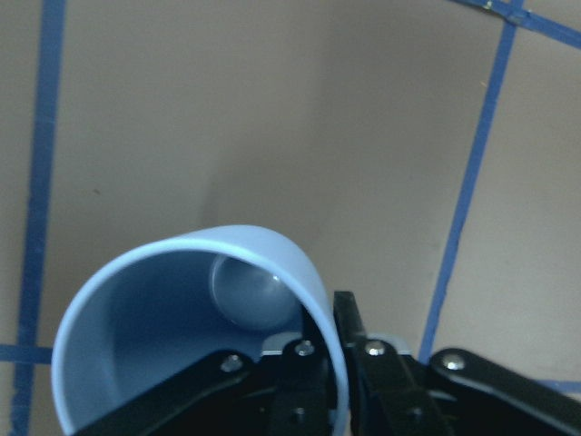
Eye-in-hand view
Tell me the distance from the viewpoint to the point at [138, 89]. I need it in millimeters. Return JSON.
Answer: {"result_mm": 210}
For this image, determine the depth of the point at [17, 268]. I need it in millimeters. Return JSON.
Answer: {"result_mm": 212}
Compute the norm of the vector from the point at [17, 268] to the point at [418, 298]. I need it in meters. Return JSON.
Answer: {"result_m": 0.229}
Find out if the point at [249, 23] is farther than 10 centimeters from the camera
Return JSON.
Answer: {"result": true}
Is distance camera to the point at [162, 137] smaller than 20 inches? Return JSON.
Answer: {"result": true}
